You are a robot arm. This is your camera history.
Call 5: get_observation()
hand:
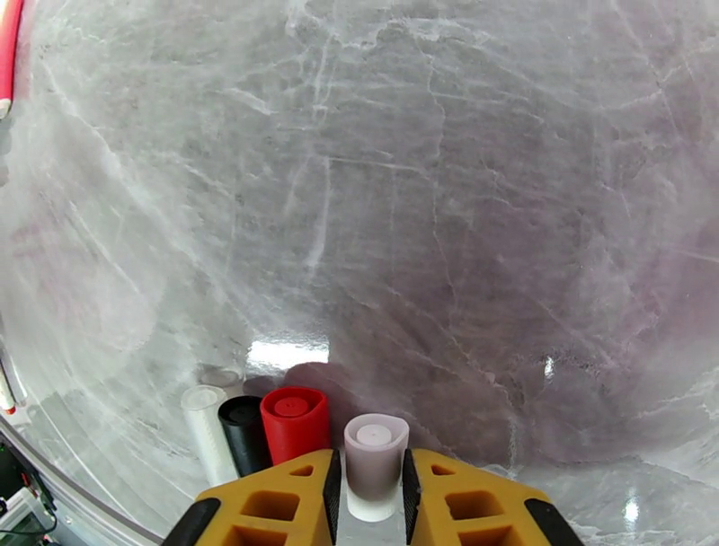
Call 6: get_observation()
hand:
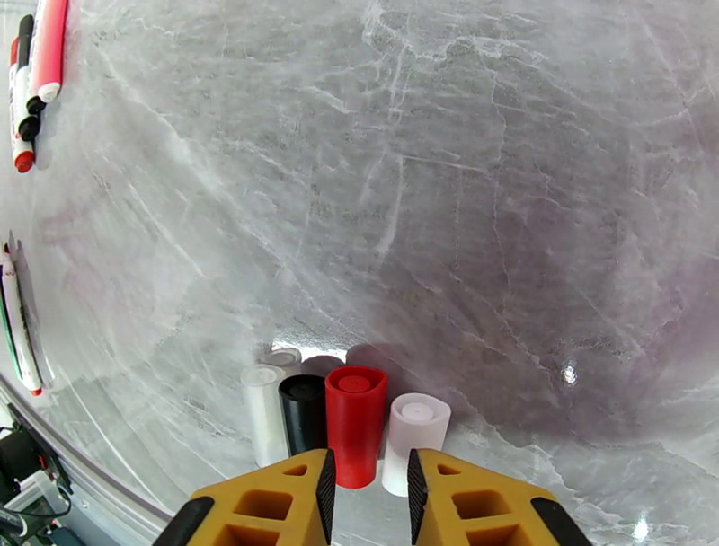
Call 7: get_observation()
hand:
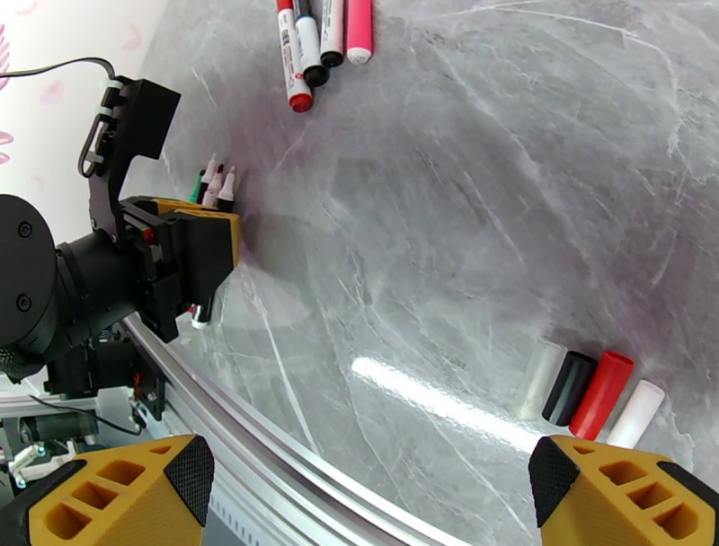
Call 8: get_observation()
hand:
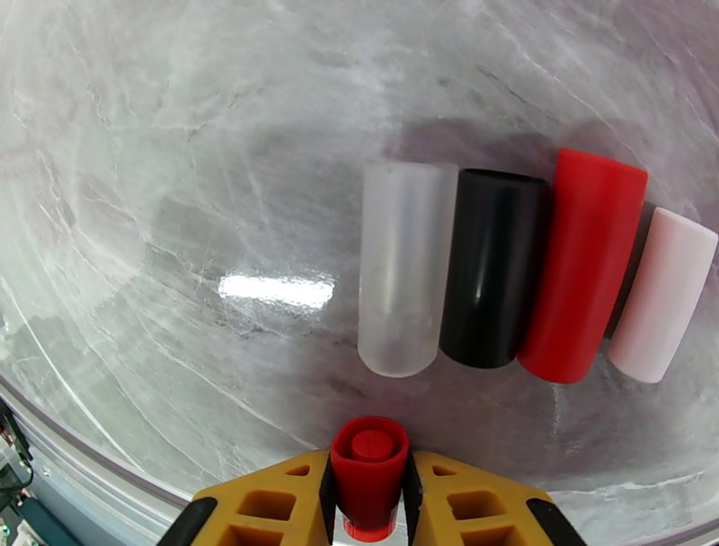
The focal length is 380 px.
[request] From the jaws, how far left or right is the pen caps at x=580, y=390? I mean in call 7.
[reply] right by 8.7 cm
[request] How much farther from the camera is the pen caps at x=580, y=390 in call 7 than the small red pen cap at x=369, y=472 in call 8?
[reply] 6.1 cm
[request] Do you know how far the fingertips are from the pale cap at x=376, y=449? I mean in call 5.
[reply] 0.8 cm
